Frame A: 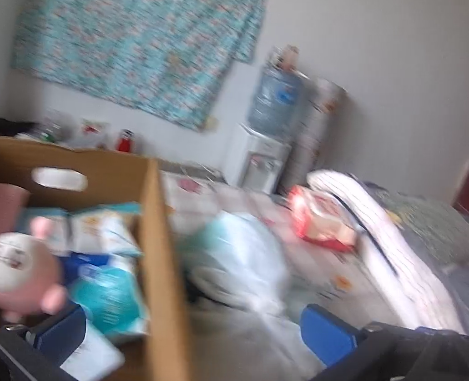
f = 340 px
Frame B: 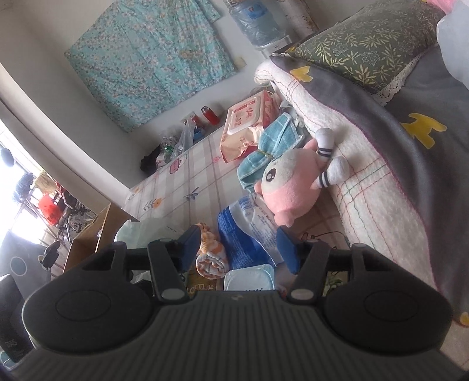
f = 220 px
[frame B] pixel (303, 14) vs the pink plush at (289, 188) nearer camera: the pink plush at (289, 188)
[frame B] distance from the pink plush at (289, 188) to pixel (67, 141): 177 cm
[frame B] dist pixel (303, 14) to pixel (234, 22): 54 cm
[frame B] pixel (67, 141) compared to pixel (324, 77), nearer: pixel (324, 77)
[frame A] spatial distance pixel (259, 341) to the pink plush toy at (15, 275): 24 cm
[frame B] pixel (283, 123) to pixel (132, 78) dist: 177 cm
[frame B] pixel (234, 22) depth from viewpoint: 141 cm
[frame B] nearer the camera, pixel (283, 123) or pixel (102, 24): pixel (283, 123)
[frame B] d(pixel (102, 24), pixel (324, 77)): 194 cm
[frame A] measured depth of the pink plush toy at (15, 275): 26 cm
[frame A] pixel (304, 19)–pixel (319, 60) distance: 27 cm
